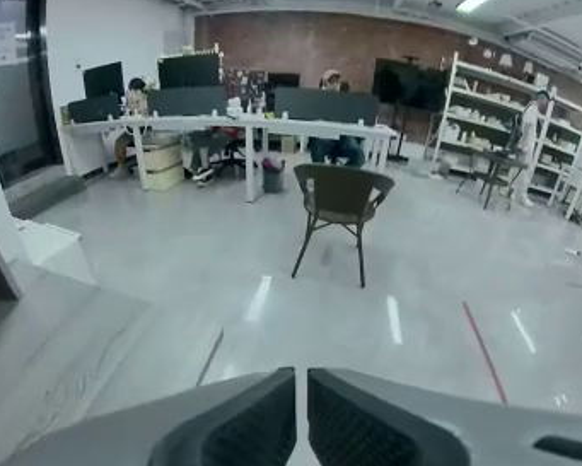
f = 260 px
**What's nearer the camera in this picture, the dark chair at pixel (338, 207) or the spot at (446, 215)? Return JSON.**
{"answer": "dark chair at pixel (338, 207)"}

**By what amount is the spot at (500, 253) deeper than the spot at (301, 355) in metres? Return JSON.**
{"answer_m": 0.81}

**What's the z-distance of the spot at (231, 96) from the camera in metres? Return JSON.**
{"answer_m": 2.05}

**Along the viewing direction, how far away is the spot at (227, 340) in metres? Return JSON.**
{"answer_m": 1.07}

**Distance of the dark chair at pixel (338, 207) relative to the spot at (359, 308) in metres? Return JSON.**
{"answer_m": 0.53}

